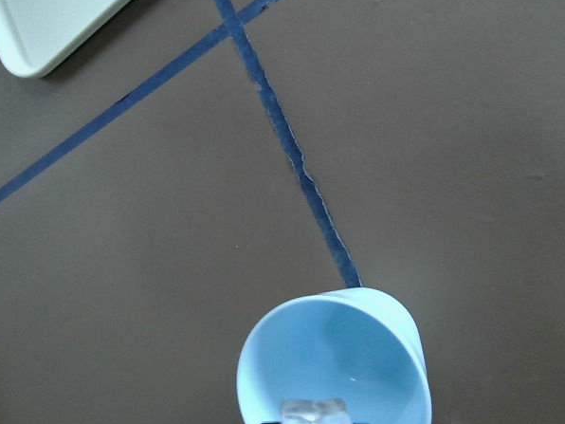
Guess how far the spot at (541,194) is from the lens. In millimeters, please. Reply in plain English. It's about 216 mm away.
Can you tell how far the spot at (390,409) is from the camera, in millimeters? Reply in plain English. 215 mm from the camera.
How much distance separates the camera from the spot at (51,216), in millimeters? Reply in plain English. Roughly 334 mm from the viewpoint.
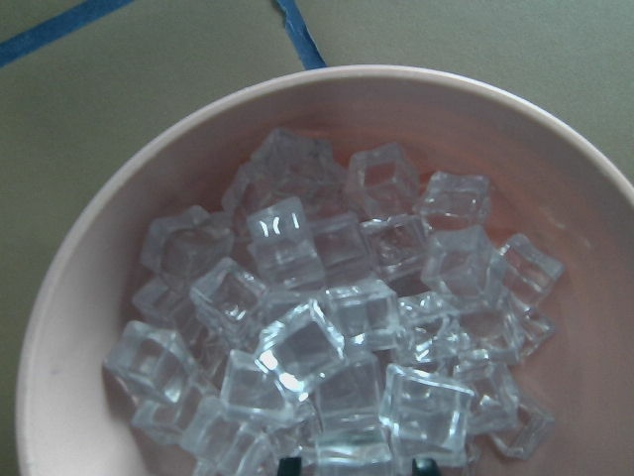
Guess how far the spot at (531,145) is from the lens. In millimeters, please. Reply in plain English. It's about 141 mm away.
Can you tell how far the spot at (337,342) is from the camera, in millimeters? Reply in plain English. 156 mm from the camera.
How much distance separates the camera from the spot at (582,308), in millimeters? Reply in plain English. Roughly 174 mm from the viewpoint.
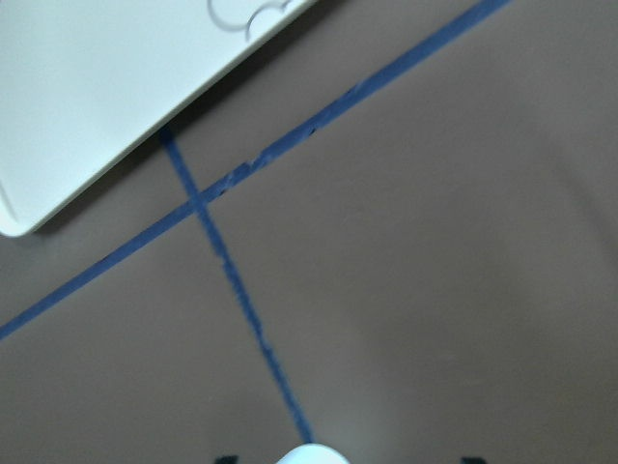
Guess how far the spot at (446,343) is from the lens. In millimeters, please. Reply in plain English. It's about 268 mm away.
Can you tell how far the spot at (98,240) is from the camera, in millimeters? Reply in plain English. 352 mm from the camera.
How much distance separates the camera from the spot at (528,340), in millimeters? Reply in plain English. Roughly 253 mm from the viewpoint.
